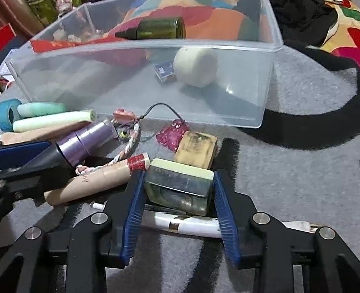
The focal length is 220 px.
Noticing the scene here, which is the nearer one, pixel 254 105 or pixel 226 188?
pixel 226 188

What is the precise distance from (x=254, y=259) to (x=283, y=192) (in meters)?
0.078

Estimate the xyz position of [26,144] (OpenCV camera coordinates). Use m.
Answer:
(-0.119, 0.002, 0.145)

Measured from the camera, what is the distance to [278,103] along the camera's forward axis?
18.2 centimetres

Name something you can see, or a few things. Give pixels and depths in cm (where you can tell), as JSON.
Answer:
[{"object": "clear plastic bin", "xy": [247, 97]}, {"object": "white roll", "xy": [195, 66], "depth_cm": 13.6}, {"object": "tan stick", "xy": [98, 181], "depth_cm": 14.1}, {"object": "green-capped dark box", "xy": [179, 186], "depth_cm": 11.3}, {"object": "yellowed box", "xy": [196, 149], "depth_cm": 14.9}, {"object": "white pen", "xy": [182, 223], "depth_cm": 11.9}]

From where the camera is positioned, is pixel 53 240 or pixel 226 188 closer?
pixel 53 240

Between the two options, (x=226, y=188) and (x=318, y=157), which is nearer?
(x=226, y=188)

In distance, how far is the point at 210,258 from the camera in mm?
114

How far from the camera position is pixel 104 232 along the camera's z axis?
7.5 centimetres

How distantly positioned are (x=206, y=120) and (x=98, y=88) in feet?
0.304

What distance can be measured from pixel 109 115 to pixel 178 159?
0.088 meters

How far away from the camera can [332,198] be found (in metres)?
0.122

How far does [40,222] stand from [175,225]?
0.102 m

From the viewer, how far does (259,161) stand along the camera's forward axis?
15.1cm

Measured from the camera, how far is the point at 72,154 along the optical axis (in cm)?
15.4

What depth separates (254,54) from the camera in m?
0.117

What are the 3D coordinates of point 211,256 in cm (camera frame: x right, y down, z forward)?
(1.8, 6.2, 11.5)

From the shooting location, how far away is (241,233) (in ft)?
0.249
